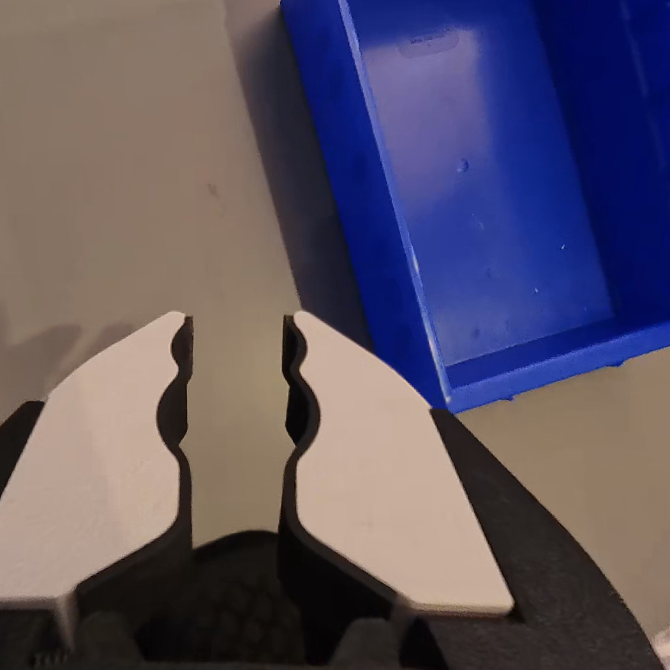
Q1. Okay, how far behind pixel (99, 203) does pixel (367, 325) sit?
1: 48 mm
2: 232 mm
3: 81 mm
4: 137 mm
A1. 1

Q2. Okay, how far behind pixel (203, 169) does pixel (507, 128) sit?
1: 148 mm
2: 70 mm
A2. 2

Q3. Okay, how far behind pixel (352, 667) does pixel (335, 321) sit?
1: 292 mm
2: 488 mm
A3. 1

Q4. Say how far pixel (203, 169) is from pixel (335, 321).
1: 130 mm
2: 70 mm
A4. 1

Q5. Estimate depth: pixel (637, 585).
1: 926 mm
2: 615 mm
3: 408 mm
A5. 3

